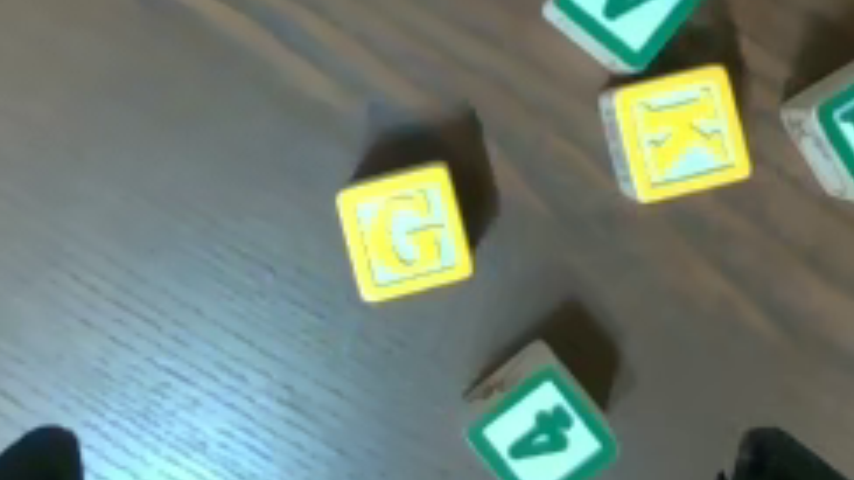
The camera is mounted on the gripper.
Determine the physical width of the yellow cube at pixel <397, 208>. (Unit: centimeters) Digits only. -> 3.0
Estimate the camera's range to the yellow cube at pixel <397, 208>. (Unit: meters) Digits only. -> 0.295
